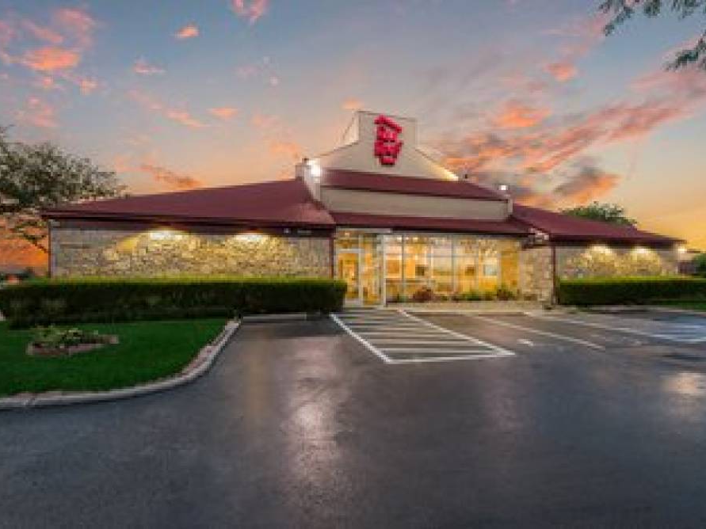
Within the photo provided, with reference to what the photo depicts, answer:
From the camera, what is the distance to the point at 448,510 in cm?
316

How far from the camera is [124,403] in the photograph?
238 inches

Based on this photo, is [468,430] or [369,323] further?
[369,323]

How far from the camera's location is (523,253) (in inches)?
941

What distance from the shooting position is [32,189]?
31.9 m

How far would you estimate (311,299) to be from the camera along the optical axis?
649 inches

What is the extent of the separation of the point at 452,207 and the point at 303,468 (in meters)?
22.7

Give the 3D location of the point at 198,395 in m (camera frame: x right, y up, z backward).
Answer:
(-2.40, -2.04, -6.38)

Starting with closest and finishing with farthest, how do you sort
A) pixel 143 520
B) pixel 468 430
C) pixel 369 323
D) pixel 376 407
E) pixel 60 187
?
pixel 143 520
pixel 468 430
pixel 376 407
pixel 369 323
pixel 60 187

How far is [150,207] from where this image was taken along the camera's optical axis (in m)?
17.9

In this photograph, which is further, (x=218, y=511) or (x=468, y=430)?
(x=468, y=430)

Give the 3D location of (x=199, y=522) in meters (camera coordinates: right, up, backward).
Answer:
(-1.16, -1.95, -3.09)

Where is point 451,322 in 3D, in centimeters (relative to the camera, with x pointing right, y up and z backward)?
(368, -217, -1490)

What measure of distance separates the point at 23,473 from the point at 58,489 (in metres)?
0.64

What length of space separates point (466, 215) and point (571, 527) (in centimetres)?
2332

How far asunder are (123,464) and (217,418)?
1353mm

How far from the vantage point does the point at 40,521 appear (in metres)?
3.16

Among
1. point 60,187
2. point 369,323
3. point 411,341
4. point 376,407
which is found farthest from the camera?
point 60,187

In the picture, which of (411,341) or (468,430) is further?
(411,341)

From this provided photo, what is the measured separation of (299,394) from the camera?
6329mm

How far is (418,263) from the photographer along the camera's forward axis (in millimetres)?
22393

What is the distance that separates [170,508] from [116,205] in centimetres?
1751

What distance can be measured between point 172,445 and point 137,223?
15.0 m
